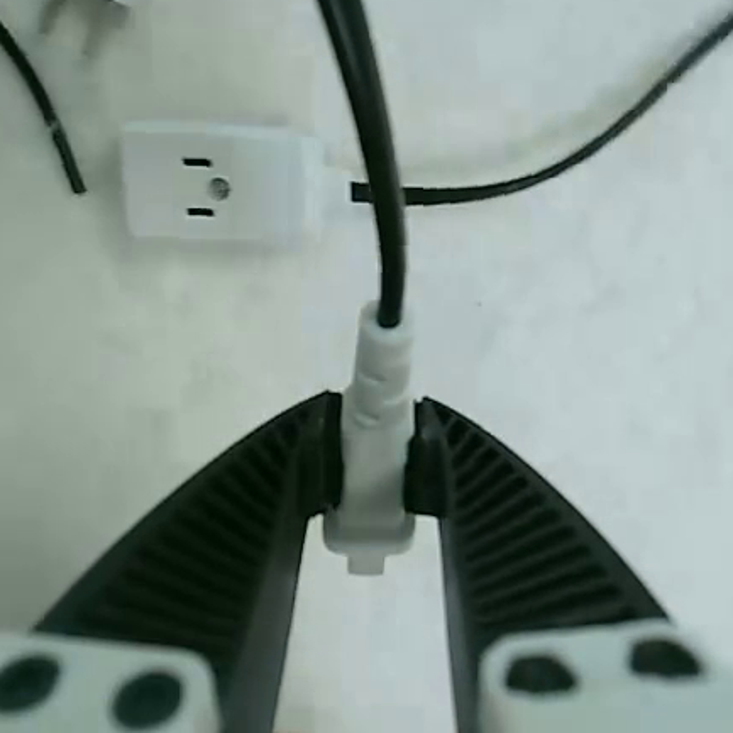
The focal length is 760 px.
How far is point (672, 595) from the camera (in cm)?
22.9
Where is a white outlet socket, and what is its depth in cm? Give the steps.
Location: (202, 181)
Endpoints: (124, 177), (345, 187)
Apparent size = √((345 - 124)² + (187 - 177)²) = 221 px
Real size ≈ 5.6 cm
Distance = focal length · real size / apparent size = 760 · 5.6 / 221 = 19.3 cm
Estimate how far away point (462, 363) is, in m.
0.22
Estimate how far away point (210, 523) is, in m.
0.10
